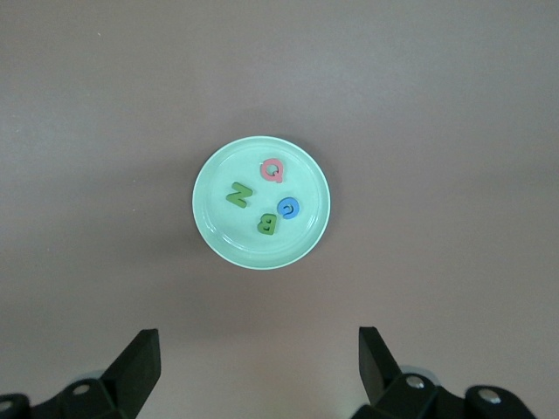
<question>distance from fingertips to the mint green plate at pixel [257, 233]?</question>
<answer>approximately 357 millimetres</answer>
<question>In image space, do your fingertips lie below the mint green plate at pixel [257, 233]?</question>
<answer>yes</answer>
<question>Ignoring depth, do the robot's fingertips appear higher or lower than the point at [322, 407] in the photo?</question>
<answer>higher</answer>
